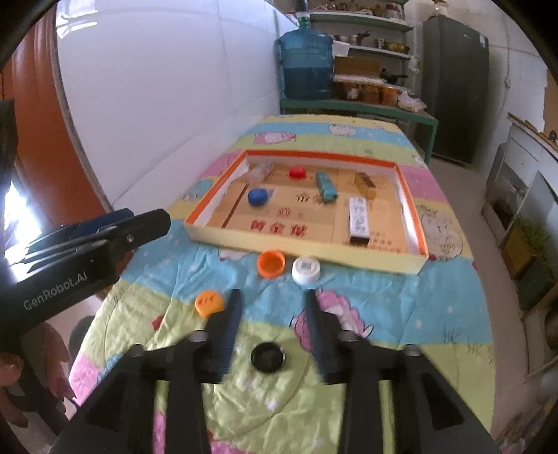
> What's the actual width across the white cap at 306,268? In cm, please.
roughly 3.0 cm
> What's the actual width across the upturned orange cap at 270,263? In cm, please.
roughly 3.2 cm
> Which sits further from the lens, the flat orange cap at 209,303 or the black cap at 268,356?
It's the flat orange cap.
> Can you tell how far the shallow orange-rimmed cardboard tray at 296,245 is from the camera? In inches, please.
The depth is 9.2 in.
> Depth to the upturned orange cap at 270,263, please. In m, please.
Close to 0.247 m.
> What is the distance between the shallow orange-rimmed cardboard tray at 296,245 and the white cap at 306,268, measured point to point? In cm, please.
Just about 2.8 cm.
